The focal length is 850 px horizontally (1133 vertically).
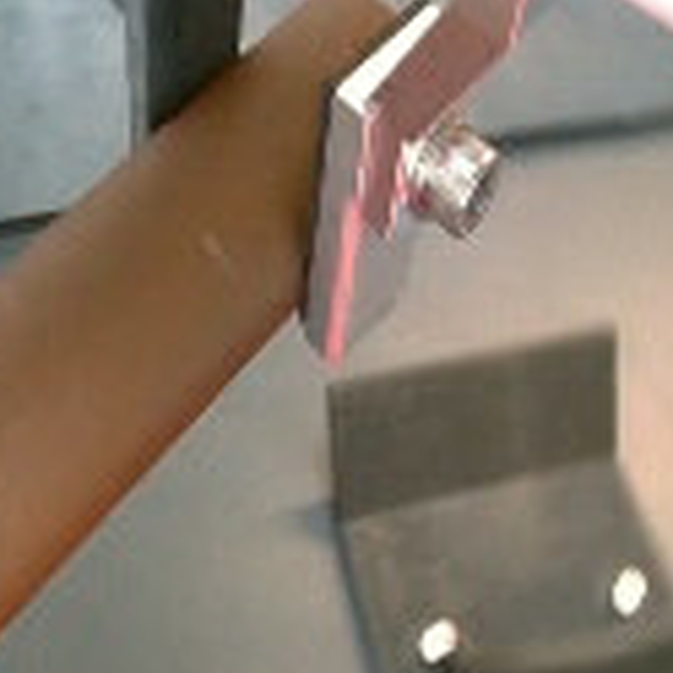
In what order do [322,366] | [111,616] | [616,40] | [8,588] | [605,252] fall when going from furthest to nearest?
[616,40]
[605,252]
[322,366]
[111,616]
[8,588]

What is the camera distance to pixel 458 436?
34.2cm

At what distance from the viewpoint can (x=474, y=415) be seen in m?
0.343

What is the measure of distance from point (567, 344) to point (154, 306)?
0.247m

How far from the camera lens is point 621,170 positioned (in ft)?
1.537

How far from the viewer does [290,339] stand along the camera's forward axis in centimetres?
38.3

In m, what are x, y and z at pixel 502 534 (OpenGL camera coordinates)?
(0.063, -0.058, -0.338)

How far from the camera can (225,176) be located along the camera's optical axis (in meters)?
0.146

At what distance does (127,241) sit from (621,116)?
395 millimetres

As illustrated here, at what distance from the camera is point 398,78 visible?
12.6cm

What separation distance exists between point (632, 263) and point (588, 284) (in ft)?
0.087

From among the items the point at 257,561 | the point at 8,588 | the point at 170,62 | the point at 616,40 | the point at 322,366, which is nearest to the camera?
the point at 8,588

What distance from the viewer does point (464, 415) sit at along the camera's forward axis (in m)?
0.341

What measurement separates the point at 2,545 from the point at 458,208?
7.7 centimetres

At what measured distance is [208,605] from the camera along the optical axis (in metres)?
0.313

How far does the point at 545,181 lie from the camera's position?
1.495 feet

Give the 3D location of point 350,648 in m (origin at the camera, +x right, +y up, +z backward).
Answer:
(0.005, -0.086, -0.313)

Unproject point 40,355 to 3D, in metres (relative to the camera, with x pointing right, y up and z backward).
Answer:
(-0.045, -0.002, -0.126)

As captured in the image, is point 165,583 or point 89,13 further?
point 89,13

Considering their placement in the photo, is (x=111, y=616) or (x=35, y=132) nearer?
(x=111, y=616)

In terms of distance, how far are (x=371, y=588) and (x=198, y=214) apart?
200mm

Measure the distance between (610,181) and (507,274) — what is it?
82mm

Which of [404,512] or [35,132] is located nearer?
[404,512]
